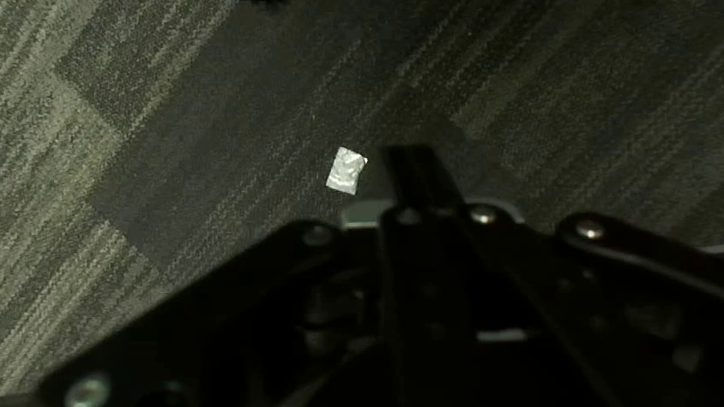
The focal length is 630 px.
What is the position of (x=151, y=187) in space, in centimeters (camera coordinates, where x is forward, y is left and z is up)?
(102.0, 34.9, 2.7)

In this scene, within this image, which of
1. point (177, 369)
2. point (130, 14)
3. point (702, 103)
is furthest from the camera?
point (130, 14)

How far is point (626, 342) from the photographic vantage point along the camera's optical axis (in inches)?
3.58

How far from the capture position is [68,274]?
1.08m

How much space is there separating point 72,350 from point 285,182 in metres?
0.51

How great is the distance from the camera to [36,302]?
110.5 centimetres

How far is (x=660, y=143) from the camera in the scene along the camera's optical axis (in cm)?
86.4

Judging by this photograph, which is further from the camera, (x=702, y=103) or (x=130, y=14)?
(x=130, y=14)

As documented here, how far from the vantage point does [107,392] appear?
8.5cm

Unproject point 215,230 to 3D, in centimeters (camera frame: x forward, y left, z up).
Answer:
(101.3, 23.9, -4.4)

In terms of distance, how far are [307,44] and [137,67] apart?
0.29 metres

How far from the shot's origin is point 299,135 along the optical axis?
95.5cm

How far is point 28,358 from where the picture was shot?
1131 mm

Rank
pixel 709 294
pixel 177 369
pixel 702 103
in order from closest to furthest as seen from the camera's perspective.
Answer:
pixel 177 369, pixel 709 294, pixel 702 103

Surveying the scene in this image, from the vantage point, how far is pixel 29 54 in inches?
40.00

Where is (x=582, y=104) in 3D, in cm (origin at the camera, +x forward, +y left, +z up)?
(87.1, -30.2, 13.8)

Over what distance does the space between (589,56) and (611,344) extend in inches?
33.23

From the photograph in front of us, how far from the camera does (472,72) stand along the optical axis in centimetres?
88.9

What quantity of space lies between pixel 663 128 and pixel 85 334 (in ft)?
3.23

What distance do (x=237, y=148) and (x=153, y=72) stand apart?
0.19 m

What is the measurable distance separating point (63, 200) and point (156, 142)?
209 mm

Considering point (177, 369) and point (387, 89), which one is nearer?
point (177, 369)

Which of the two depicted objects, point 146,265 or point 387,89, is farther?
point 146,265
